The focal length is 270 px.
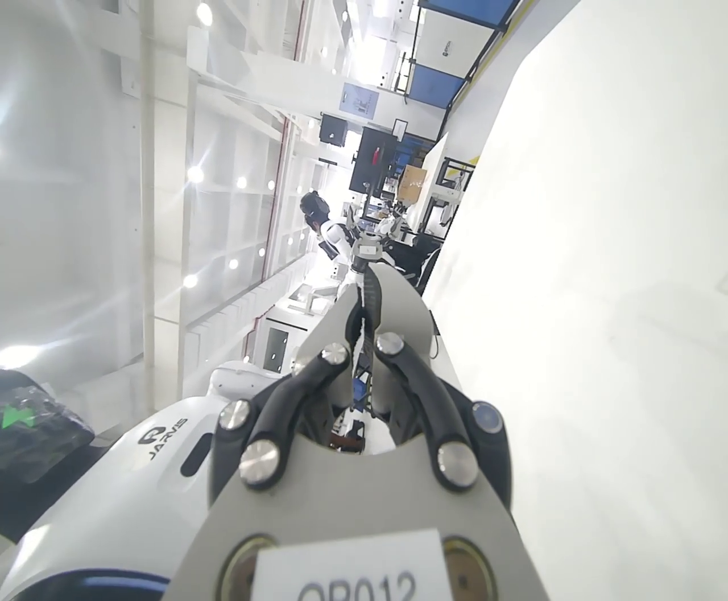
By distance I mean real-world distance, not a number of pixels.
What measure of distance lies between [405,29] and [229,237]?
5148 millimetres

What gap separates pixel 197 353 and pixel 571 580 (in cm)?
599.8

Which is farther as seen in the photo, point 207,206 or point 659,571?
point 207,206

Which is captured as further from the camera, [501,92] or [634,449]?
[501,92]

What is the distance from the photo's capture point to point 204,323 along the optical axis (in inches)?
194.16

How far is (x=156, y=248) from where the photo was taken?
157.35 inches

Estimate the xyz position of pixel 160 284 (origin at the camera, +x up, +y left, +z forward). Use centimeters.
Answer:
(4.6, 341.5, 411.4)

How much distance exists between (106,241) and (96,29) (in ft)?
7.999

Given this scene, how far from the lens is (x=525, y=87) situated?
0.487 m

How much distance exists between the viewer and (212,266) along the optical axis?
16.432ft

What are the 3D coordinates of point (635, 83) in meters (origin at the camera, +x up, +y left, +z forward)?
(0.193, -0.253, 0.242)

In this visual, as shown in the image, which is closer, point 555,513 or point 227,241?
point 555,513

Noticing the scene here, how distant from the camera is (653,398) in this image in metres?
0.156

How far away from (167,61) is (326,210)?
387.7 cm

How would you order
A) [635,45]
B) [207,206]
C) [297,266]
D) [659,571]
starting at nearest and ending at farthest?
[659,571], [635,45], [207,206], [297,266]

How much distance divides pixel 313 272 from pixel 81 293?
4107mm

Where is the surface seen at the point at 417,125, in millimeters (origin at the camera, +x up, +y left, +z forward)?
(3043, -919, 4805)

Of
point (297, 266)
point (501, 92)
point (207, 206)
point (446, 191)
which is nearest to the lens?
point (446, 191)

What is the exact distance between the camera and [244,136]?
4.911 m

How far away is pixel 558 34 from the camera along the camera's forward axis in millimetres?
427

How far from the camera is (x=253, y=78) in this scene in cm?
407.0

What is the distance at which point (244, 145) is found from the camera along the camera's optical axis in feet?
16.353

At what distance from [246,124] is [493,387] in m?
6.118
